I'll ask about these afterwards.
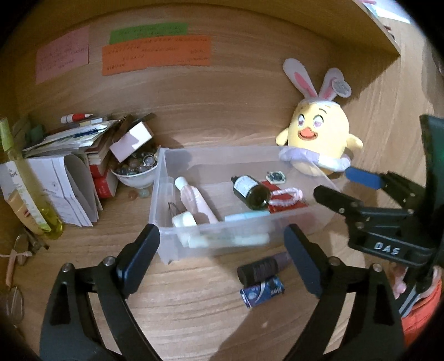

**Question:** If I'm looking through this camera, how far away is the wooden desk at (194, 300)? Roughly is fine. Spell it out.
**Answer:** sixteen centimetres

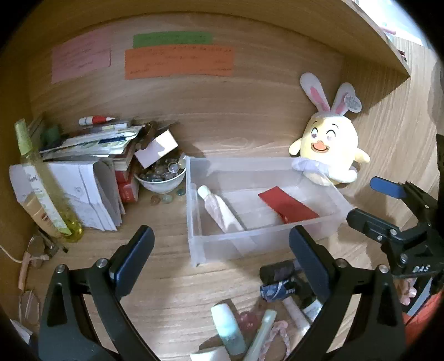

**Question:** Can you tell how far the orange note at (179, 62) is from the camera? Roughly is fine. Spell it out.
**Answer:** twenty-five centimetres

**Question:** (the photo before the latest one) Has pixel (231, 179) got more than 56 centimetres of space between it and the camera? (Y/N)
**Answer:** N

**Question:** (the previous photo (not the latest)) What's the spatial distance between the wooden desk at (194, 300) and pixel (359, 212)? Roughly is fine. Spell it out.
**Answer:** nineteen centimetres

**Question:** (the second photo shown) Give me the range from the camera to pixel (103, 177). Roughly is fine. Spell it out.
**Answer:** twenty centimetres

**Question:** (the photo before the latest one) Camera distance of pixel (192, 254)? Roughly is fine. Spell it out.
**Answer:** nineteen centimetres

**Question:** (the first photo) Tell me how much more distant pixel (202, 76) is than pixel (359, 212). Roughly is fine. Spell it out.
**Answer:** nineteen centimetres

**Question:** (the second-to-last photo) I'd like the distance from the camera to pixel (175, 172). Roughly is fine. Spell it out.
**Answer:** thirty centimetres

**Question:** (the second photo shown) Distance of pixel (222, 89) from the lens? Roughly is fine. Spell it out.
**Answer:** thirty-one centimetres

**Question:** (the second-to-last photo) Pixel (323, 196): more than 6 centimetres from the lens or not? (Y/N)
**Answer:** Y

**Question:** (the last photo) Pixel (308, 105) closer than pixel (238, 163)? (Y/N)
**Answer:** N

